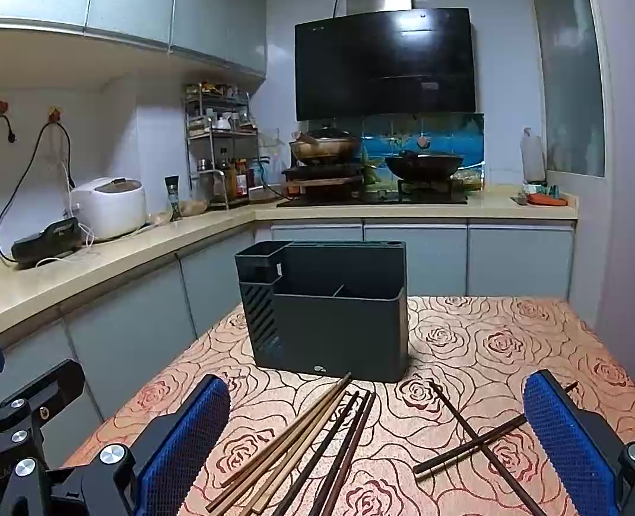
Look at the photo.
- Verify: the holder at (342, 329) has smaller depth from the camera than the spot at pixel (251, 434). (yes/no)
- no
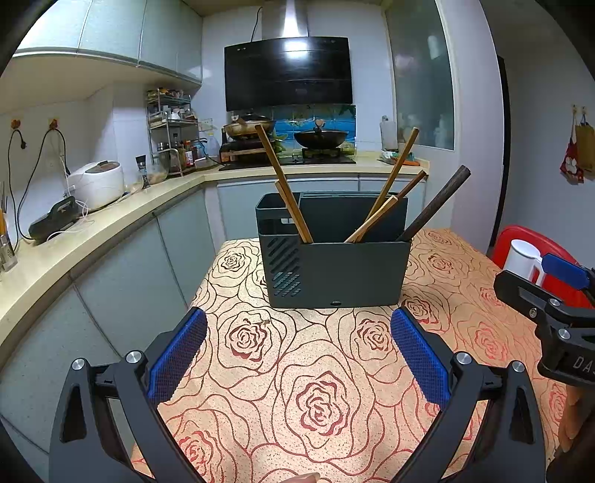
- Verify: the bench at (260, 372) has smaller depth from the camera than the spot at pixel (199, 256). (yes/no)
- yes
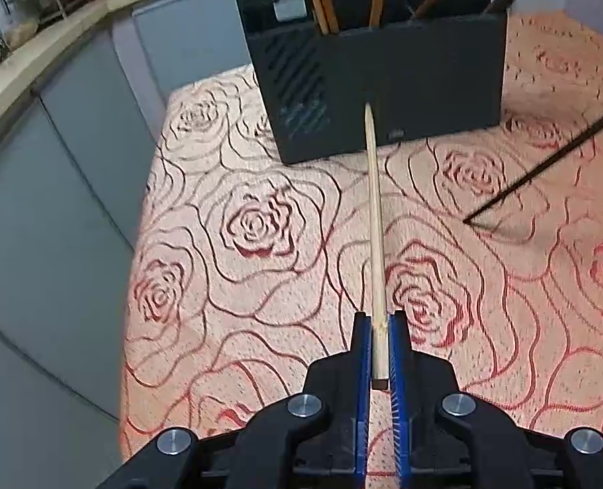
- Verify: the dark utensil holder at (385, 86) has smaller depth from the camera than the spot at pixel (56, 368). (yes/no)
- yes
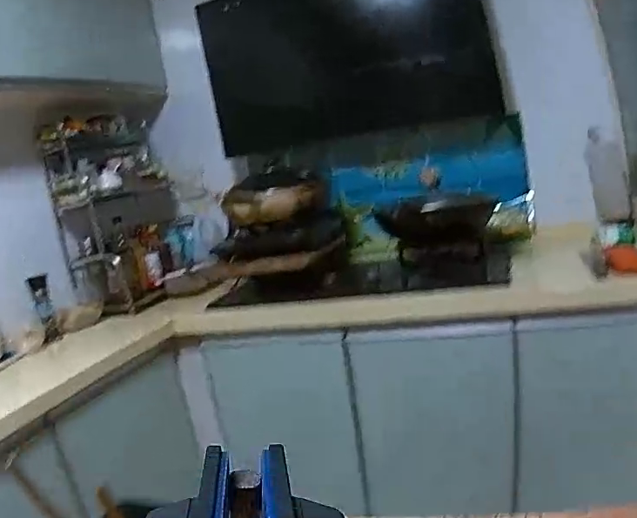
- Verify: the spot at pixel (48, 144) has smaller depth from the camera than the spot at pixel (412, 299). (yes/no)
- no
